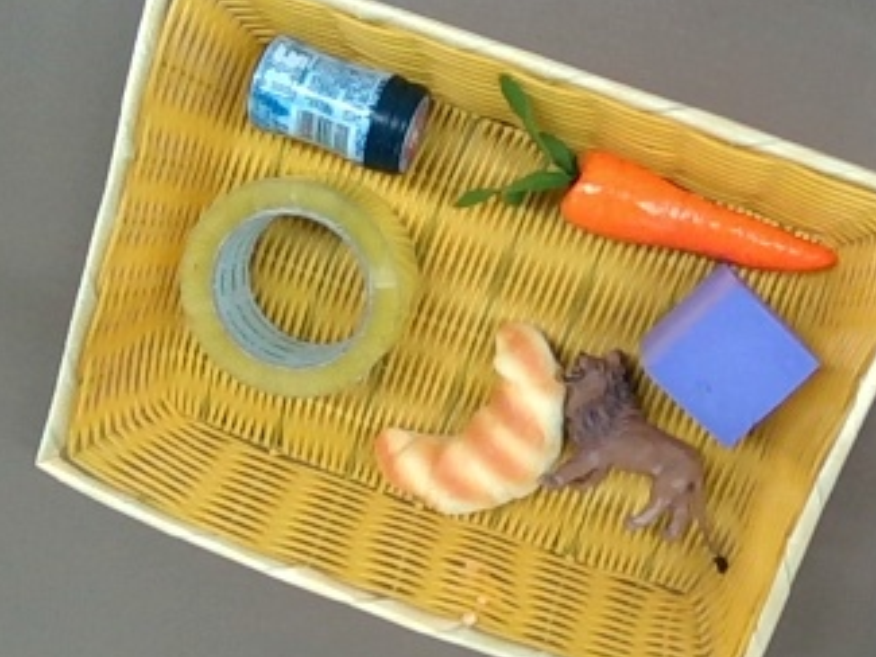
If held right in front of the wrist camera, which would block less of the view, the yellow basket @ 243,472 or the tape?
the tape
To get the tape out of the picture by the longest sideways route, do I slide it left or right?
right
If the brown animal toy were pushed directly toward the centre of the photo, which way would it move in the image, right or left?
left
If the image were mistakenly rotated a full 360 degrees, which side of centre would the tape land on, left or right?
left
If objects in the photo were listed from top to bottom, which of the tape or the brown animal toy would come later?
the brown animal toy
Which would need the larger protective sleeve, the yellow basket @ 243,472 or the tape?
the yellow basket
